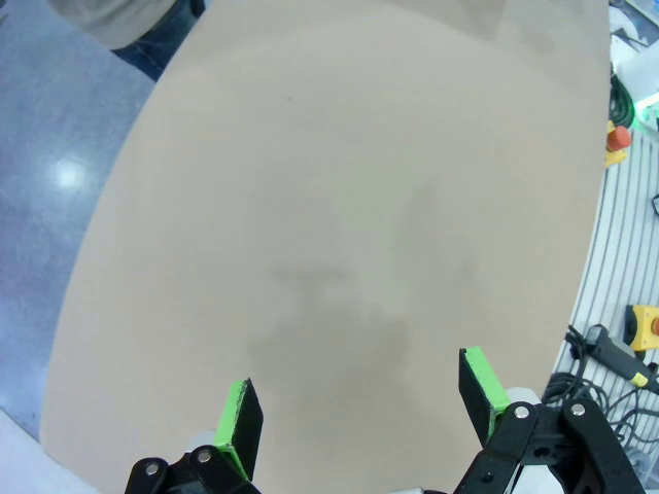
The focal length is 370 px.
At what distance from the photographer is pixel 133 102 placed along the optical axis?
1.375m

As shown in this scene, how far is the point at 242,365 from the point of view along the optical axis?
389 mm

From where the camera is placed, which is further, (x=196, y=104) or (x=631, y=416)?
(x=631, y=416)

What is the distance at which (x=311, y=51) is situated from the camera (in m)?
0.423

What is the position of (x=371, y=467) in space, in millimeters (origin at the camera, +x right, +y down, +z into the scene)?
(45, 245, 378)

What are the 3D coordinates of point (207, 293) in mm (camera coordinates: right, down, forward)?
(-137, 45, 396)

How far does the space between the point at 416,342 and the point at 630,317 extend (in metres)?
0.457

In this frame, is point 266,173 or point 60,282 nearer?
point 266,173

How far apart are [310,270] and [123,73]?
1.607 m

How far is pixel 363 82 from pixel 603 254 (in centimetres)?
49.7

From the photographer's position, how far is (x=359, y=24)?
42.8 centimetres

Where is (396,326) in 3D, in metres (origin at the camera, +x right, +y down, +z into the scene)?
(0.071, 0.079, 0.394)

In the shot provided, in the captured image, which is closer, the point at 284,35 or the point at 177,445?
the point at 177,445

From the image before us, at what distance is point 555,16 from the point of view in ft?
1.425

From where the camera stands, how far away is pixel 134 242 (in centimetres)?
40.1

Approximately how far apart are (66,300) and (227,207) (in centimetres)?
25.0

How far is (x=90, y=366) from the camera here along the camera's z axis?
0.386 m

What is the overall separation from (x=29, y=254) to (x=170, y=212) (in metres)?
1.522

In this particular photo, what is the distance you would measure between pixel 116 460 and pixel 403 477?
0.361 metres

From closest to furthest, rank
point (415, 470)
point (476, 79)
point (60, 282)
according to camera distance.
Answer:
1. point (415, 470)
2. point (476, 79)
3. point (60, 282)

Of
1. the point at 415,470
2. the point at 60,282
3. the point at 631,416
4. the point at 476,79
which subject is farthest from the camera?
the point at 60,282

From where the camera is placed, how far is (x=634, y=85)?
1.673 ft

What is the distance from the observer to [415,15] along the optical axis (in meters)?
0.430
